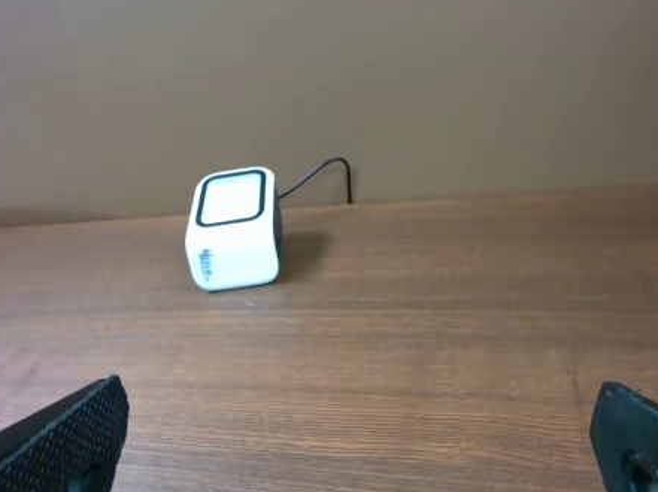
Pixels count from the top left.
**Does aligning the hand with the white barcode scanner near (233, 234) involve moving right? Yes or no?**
No

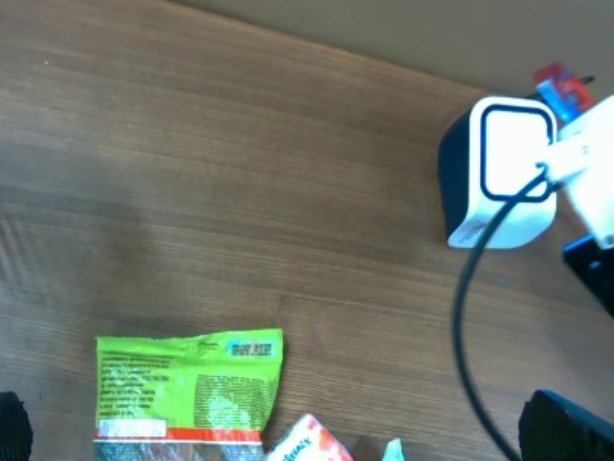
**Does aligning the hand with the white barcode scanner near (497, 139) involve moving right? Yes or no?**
Yes

